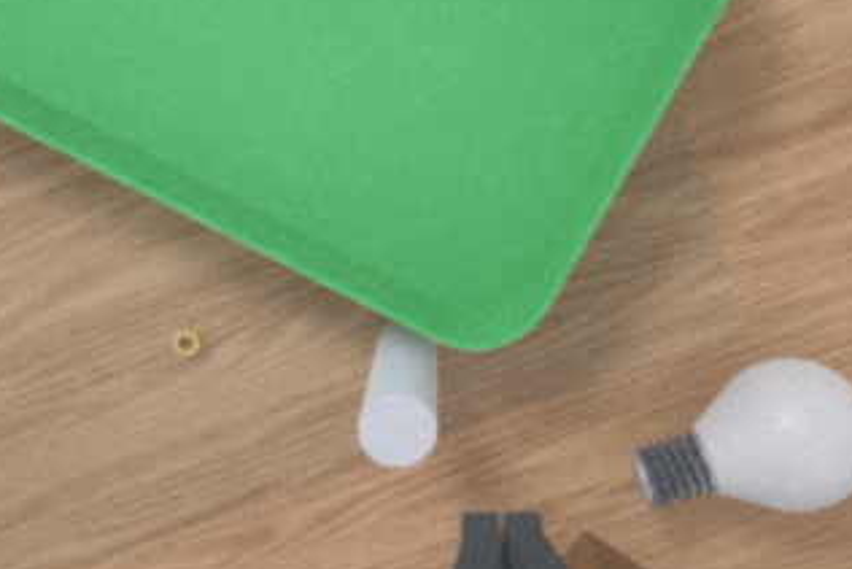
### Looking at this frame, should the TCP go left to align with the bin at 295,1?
yes

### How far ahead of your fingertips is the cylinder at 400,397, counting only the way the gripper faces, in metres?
roughly 0.086 metres

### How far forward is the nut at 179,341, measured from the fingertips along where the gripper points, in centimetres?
roughly 16.8 centimetres

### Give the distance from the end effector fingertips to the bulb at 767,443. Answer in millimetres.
roughly 167 millimetres

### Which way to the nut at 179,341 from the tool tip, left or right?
left

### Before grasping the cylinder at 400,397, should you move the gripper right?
no

